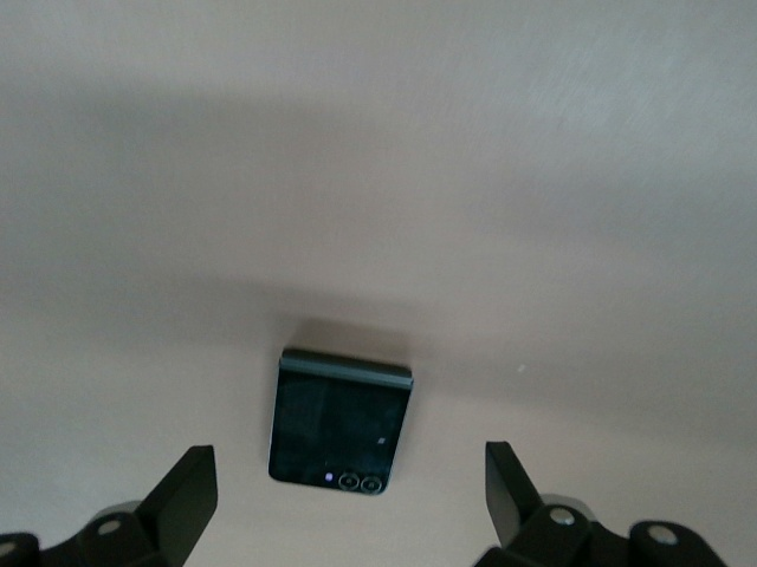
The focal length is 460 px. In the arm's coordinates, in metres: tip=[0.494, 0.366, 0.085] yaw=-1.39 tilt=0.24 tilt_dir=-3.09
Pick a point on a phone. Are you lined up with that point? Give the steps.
Phone: pixel (341, 421)
Where the gripper would land: (364, 340)
Offset right in the picture ≈ -0.013 m
Offset up in the picture ≈ -0.040 m
Picture right, in the arm's axes = (cos(yaw), sin(yaw)) = (cos(-1.39), sin(-1.39)) = (0.180, -0.984)
Picture up, in the arm's axes = (-sin(yaw), cos(yaw)) = (0.984, 0.180)
Move = offset right · picture right + offset up · picture up = -0.013 · (0.180, -0.984) + (-0.040) · (0.984, 0.180) = (-0.042, 0.006) m
Target = tip + move = (0.494, 0.366) + (-0.042, 0.006) = (0.452, 0.372) m
Length of the move = √((-0.042)² + 0.006²) = 0.042 m
Lined up (within 0.02 m)? 0.042 ≥ 0.02, so no
